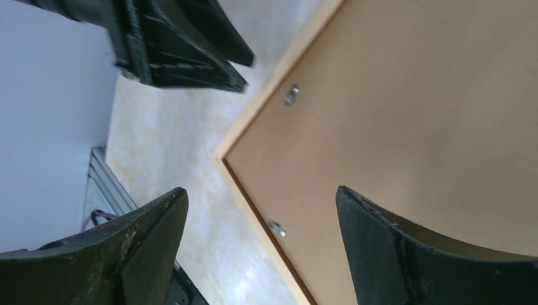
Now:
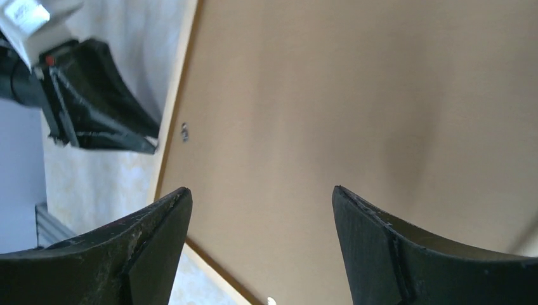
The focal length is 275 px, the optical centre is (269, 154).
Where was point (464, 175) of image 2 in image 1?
out of view
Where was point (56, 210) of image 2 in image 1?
[115, 166]
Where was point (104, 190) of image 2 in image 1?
[183, 181]
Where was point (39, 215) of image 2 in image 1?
[94, 158]
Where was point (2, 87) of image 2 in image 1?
moved
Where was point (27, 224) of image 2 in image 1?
[81, 164]
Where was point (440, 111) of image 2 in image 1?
out of view
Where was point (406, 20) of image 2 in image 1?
out of view
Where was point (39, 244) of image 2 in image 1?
[88, 185]
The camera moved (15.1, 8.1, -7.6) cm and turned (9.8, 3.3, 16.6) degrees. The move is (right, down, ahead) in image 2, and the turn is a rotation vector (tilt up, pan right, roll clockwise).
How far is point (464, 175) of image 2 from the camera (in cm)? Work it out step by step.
In image 1: out of view, so can't triangulate
Estimated depth ≈ 17.9 cm
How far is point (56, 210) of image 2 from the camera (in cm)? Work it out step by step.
In image 1: (115, 166)
Lens distortion: small
Without the rotation = (115, 166) rotated by (-9.8, -3.3, -16.6) degrees = (105, 264)
Shift in y = 264 - 210 = 54 px
Pixels from centre = 264 - 154 = 110 px
Depth = (focal length × move down - pixels from centre × move ahead) / shift = (275 × 8.1 - 110 × (-7.6)) / 54 = (2227.5 - (-836)) / 54 = 3063.5 / 54 = 56.7 cm
